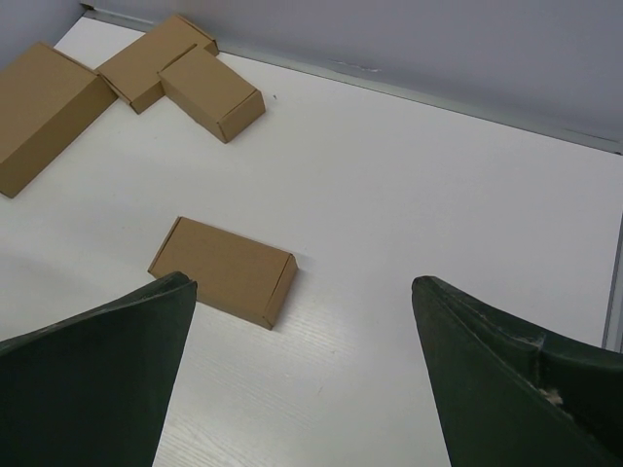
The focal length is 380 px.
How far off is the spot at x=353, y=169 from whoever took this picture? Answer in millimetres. 612
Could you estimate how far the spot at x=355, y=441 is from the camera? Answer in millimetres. 455
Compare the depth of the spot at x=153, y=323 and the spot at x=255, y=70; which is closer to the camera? spot at x=153, y=323
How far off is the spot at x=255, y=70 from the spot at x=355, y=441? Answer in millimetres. 641
